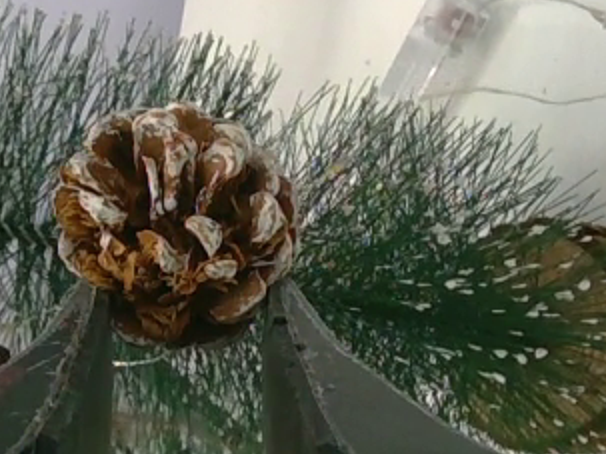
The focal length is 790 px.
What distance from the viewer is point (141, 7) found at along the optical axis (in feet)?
2.33

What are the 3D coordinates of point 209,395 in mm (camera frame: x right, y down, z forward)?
(-25, 44, 206)

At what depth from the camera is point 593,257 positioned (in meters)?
0.25

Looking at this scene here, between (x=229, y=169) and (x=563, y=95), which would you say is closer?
(x=229, y=169)

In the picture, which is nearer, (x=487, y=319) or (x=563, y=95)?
(x=487, y=319)

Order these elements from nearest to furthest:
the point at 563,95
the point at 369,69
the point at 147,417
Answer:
the point at 147,417 < the point at 563,95 < the point at 369,69

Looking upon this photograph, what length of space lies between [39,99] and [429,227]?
0.10m

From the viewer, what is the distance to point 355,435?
8.1cm

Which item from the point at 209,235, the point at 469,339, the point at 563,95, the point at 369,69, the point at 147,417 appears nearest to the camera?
the point at 209,235

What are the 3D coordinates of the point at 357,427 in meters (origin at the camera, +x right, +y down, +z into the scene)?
(0.005, 0.021, 0.083)

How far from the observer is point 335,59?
1.457 feet

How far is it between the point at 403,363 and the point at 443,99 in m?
0.20

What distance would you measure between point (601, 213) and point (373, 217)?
4.89 inches

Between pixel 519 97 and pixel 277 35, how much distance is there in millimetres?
227

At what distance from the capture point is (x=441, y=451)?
0.251 feet

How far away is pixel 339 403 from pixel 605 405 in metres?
0.17

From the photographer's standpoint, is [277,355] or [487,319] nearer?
[277,355]

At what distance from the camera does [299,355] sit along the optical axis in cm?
10.6

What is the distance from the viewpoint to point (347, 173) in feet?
0.65

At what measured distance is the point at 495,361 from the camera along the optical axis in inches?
7.26

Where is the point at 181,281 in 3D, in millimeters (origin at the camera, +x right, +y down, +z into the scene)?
(-20, 9, 127)

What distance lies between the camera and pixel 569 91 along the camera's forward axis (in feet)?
0.98

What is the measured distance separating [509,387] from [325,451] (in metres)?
0.13
